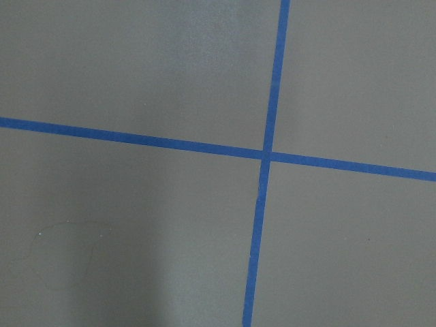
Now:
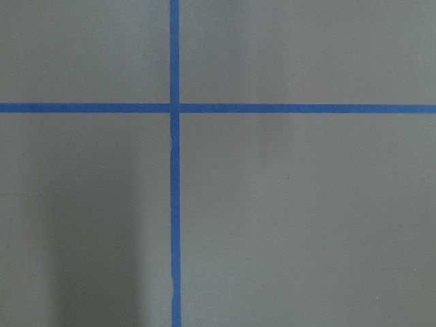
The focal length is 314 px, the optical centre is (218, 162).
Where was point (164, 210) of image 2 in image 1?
[243, 256]
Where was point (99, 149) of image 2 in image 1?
[188, 188]
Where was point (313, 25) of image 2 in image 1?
[411, 89]
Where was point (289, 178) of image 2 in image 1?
[369, 239]
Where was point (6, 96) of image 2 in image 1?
[104, 124]
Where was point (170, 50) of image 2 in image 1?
[270, 98]
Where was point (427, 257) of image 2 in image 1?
out of view
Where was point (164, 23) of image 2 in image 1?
[267, 70]
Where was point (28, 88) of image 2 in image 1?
[127, 118]
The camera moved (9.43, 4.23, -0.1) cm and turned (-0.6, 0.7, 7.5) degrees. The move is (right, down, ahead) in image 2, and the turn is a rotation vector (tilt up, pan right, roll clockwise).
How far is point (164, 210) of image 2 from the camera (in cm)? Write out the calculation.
Match in image 1: (243, 256)
Lens distortion: small
Without the rotation = (243, 256) rotated by (0.6, -0.7, -7.5) degrees = (251, 249)
Shift in x = 251 − 164 = 87 px
Pixels from centre = 251 − 218 = 33 px
Depth = (focal length × move right − pixels from centre × move ahead) / shift = (314 × 9.43 − 33 × (-0.1)) / 87 = (2961.02 − (-3.3)) / 87 = 2964.32 / 87 = 34.1 cm
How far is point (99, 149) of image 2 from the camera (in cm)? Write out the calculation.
Match in image 1: (188, 188)
Lens distortion: small
Without the rotation = (188, 188) rotated by (0.6, -0.7, -7.5) degrees = (188, 189)
Shift in x = 188 − 99 = 89 px
Pixels from centre = 188 − 218 = -30 px
Depth = (focal length × move right − pixels from centre × move ahead) / shift = (314 × 9.43 − (-30) × (-0.1)) / 89 = (2961.02 − 3) / 89 = 2958.02 / 89 = 33.2 cm
